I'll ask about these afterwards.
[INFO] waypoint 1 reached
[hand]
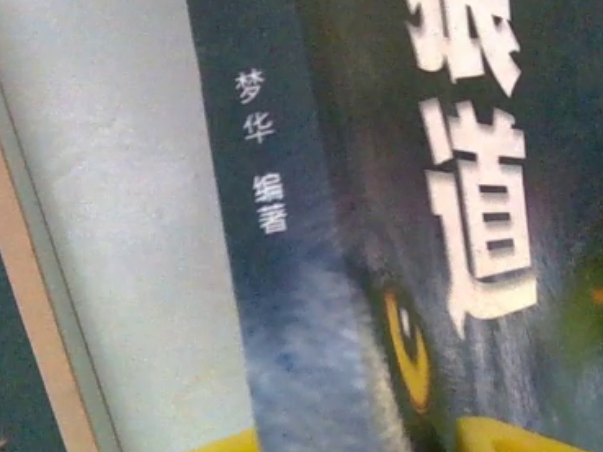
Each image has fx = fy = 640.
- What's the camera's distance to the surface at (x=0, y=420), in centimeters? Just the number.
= 14
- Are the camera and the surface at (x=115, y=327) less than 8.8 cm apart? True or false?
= False
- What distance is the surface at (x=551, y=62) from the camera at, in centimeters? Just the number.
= 13
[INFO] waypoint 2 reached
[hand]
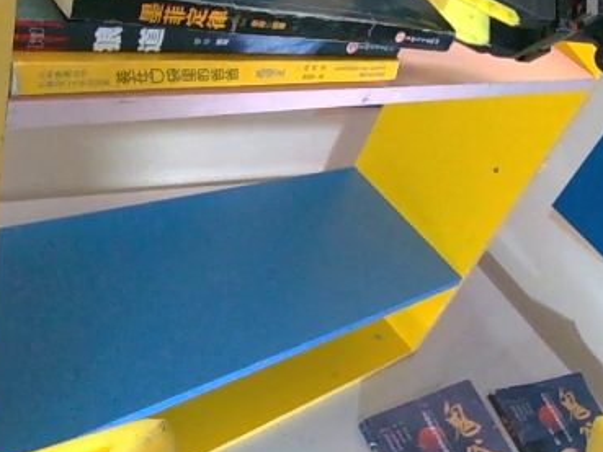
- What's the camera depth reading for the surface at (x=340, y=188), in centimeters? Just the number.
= 75
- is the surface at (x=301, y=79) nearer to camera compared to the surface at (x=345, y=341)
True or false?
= True
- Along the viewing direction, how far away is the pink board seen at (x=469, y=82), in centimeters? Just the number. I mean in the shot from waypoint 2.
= 42
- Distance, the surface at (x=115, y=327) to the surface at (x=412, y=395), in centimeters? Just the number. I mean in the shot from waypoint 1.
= 11
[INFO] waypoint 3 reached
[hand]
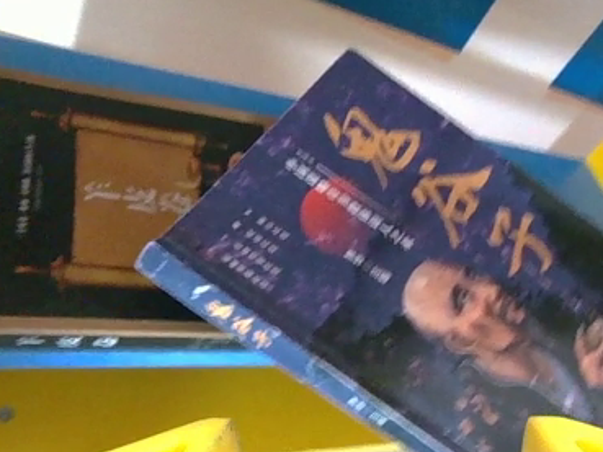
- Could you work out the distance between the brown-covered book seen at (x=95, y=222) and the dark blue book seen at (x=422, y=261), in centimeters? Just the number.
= 15
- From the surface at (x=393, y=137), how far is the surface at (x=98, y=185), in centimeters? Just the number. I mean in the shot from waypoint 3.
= 14
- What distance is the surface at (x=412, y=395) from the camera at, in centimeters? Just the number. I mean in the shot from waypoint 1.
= 7
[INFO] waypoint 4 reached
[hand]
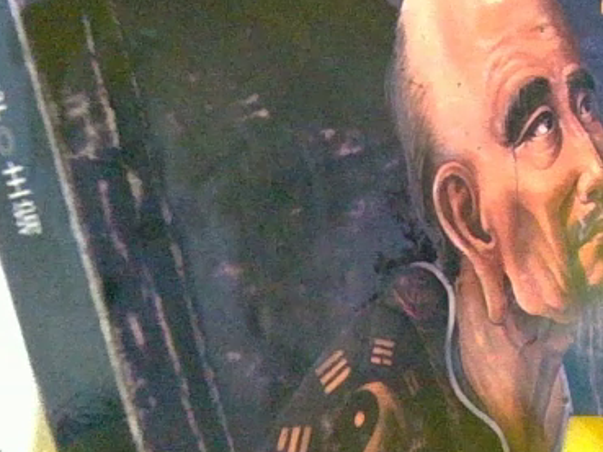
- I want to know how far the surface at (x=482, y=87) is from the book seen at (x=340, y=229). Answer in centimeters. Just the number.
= 3
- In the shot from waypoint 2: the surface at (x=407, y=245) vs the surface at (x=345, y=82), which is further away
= surface at (x=407, y=245)
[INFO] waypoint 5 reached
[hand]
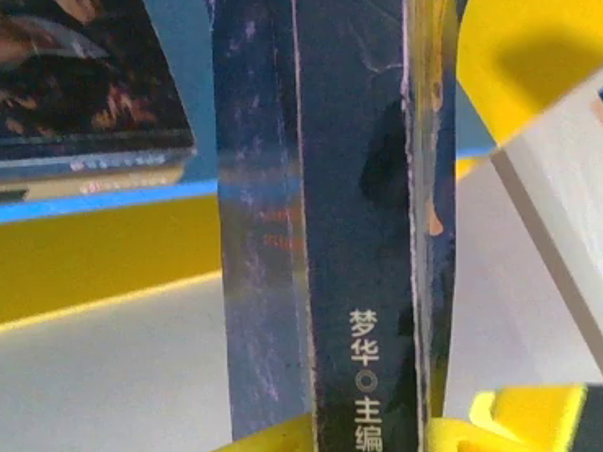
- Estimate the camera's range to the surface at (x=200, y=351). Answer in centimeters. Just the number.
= 42
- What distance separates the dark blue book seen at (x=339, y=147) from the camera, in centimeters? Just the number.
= 7
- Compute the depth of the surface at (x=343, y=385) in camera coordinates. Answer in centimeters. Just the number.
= 7
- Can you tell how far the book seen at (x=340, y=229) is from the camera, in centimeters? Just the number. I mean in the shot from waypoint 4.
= 8
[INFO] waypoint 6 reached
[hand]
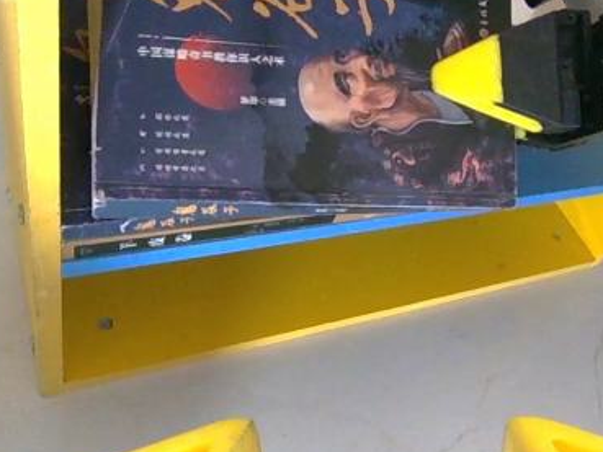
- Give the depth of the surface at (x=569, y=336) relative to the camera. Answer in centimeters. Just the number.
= 55
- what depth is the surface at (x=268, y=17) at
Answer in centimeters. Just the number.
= 31
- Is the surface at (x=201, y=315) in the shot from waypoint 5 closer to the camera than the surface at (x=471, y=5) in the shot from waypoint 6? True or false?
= False
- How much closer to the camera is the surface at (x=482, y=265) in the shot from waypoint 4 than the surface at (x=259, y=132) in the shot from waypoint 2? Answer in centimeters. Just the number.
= 80
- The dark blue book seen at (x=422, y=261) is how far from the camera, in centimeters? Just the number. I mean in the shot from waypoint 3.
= 28
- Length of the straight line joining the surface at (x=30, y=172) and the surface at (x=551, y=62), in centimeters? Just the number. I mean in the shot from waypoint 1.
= 12
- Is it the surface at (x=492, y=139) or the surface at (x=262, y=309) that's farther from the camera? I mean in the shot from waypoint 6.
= surface at (x=262, y=309)
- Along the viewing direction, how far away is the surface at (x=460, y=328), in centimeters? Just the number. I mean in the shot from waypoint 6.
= 53
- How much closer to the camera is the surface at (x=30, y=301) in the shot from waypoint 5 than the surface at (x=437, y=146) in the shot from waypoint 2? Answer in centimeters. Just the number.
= 32
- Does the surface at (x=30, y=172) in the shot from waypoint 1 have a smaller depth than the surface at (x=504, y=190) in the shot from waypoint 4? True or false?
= False
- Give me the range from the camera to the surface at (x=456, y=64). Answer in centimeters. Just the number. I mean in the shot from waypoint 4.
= 8
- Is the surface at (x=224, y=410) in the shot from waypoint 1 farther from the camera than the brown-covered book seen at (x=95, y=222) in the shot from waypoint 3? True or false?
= False
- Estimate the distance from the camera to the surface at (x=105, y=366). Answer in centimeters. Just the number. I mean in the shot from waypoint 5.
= 38
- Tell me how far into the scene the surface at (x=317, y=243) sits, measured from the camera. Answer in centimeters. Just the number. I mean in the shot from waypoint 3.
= 27
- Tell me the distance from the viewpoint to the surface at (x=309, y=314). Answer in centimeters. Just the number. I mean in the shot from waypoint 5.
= 7
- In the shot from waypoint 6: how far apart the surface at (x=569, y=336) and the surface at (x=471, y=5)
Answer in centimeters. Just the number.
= 35
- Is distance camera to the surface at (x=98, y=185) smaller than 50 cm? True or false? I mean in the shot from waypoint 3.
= True
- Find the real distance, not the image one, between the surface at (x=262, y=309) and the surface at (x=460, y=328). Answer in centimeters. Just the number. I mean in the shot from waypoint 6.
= 17
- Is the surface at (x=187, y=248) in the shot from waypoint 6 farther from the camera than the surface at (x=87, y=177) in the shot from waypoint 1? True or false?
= True
